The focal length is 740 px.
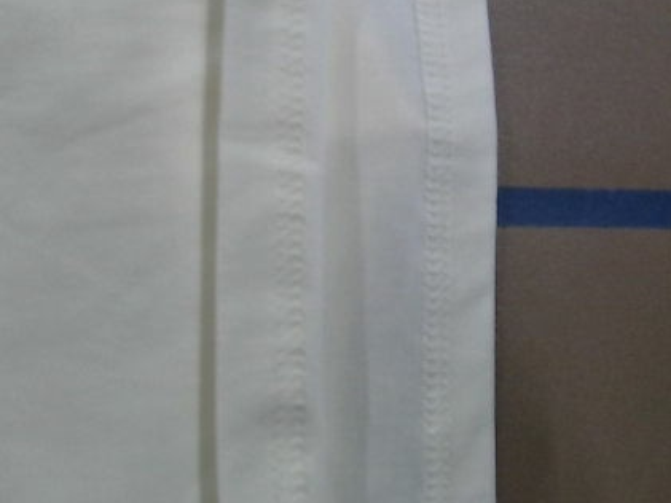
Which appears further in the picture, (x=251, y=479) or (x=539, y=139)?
(x=539, y=139)

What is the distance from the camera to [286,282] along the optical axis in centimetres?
16.8

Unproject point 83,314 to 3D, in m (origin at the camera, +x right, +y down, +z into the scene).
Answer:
(-0.056, 0.014, 0.164)

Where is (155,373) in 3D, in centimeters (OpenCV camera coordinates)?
(-4.0, 2.7, 16.4)

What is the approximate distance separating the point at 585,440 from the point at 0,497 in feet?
0.435

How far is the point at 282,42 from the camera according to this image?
17.5cm

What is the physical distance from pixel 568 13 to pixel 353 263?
86mm

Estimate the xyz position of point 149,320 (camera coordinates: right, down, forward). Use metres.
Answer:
(-0.042, 0.016, 0.165)

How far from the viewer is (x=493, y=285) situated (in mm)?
176

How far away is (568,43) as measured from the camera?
0.188 meters

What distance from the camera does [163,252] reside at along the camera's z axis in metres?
0.166

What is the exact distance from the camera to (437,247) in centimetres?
17.4

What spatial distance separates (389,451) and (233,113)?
86 millimetres

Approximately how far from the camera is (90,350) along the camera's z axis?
163 millimetres

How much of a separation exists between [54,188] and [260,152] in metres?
0.046

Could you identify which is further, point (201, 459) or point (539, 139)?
point (539, 139)

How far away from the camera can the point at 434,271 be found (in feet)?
0.568

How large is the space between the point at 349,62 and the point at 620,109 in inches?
2.76

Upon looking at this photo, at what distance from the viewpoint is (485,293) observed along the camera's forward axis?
0.175m

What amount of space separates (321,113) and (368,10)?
29mm
